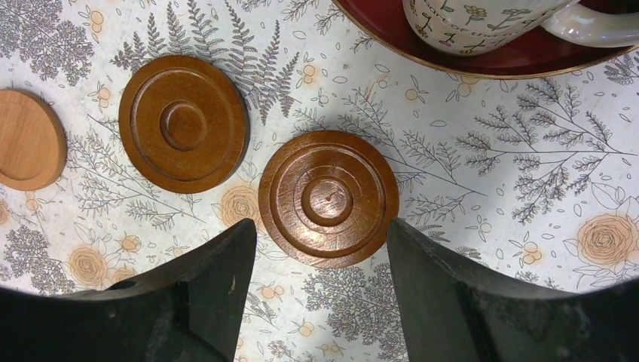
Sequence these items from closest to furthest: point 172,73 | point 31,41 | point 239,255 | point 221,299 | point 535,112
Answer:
point 221,299 < point 239,255 < point 535,112 < point 172,73 < point 31,41

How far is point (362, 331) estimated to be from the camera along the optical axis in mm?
280

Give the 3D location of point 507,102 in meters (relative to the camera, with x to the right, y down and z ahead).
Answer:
(0.132, -0.058, 0.231)

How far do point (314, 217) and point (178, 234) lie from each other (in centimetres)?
12.6

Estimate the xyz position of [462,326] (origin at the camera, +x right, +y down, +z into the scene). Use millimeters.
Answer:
(29, 30, 68)

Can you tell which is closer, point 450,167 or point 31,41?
point 450,167

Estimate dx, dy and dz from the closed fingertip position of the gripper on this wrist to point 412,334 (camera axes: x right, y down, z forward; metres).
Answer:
(0.031, 0.031, -0.042)

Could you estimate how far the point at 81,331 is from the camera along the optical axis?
1.86 inches

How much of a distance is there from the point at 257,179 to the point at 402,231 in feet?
0.56

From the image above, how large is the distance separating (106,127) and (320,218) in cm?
20.2

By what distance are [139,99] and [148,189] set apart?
0.08 m

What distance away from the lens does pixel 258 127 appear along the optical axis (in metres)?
0.26

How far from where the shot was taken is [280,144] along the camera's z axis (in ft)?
0.86

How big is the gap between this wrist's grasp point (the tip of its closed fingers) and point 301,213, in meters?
0.11

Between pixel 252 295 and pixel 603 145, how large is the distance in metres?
0.29

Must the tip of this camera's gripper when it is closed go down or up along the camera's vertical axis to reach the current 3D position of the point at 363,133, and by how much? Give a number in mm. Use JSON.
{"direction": "up", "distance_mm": 58}

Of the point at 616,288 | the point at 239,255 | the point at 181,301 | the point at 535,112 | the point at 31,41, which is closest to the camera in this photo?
the point at 616,288

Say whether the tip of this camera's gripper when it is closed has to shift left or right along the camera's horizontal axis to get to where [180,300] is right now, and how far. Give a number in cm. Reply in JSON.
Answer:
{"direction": "left", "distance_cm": 3.1}

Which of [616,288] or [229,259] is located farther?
[229,259]

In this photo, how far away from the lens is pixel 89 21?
265mm

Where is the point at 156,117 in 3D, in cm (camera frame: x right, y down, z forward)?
(-13.5, -5.5, 26.3)

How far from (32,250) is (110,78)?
19.2 cm

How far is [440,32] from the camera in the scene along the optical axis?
0.18 meters

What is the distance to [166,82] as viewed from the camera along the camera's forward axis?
0.26 meters

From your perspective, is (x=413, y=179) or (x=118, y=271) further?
(x=118, y=271)

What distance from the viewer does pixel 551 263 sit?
24.7 cm

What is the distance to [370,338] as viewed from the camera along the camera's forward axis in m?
0.28
